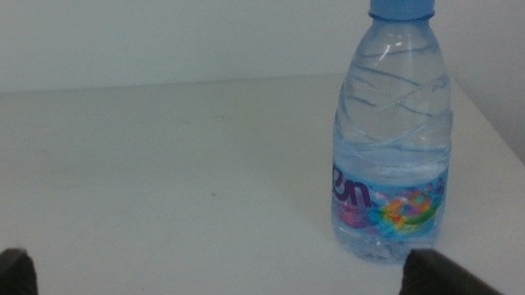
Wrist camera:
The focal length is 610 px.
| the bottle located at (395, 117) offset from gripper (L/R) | 4 in right |
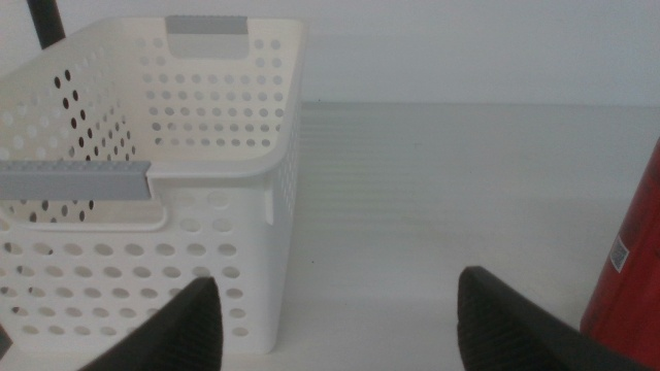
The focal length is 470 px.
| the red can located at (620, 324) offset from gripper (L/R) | 7 in right |
